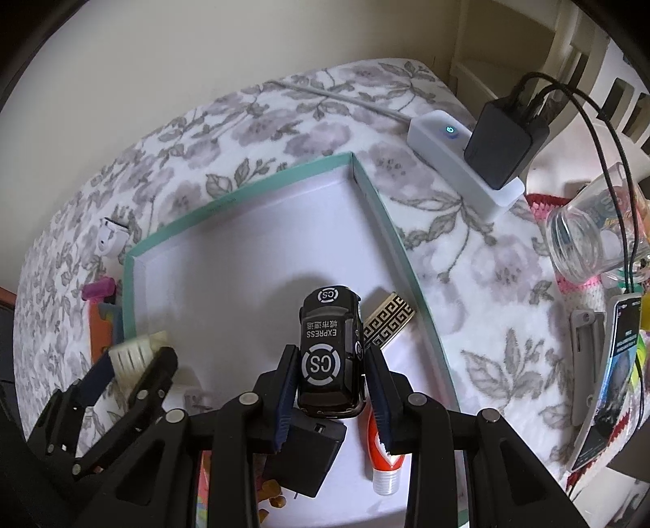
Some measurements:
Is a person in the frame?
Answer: no
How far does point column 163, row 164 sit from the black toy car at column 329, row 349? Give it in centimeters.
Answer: 32.5
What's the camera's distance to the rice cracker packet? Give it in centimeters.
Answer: can't see any rice cracker packet
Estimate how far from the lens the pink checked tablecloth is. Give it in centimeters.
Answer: not in frame
